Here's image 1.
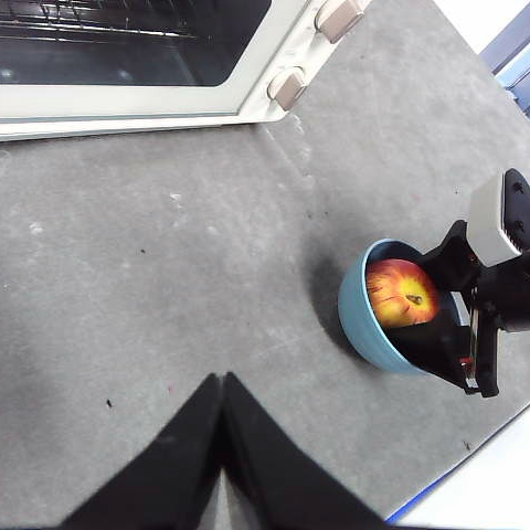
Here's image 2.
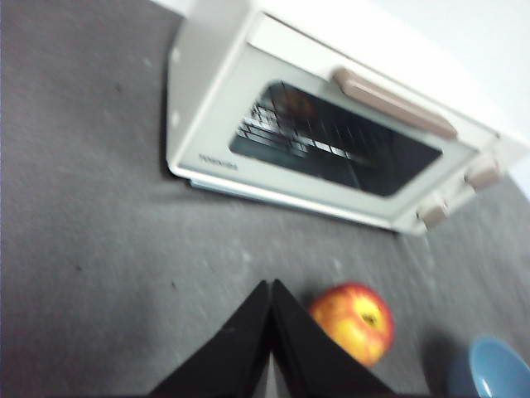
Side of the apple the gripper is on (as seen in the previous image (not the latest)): left
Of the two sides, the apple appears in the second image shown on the right.
